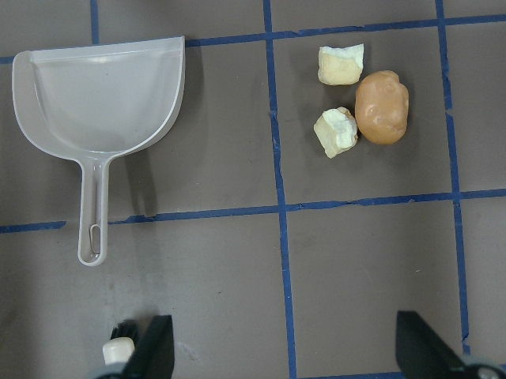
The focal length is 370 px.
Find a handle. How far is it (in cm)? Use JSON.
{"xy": [92, 249], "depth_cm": 42.8}
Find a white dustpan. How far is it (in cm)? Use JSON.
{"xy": [93, 104], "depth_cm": 50.9}
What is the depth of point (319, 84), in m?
0.50
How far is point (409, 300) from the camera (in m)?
0.50
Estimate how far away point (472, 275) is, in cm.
49.6
